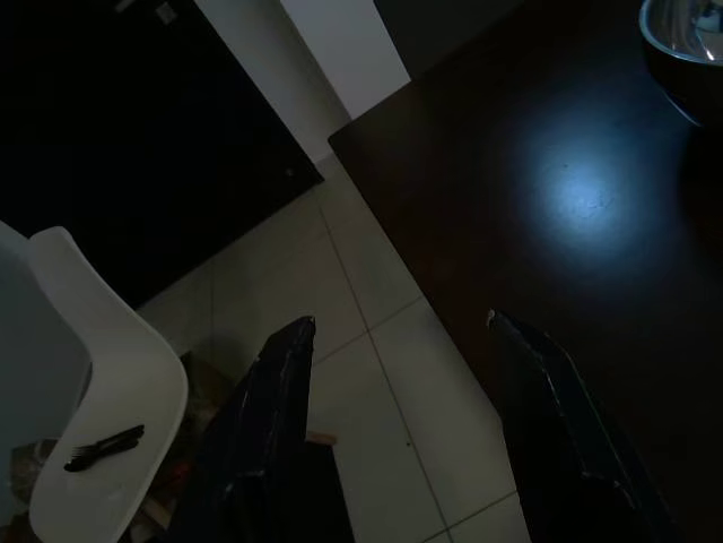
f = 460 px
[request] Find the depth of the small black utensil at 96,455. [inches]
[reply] 32.2
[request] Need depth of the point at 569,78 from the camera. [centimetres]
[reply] 36.5
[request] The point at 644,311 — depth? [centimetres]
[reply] 21.7
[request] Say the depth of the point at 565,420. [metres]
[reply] 0.072
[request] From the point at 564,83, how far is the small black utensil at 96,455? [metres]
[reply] 0.916
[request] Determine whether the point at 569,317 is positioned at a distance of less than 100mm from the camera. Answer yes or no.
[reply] no
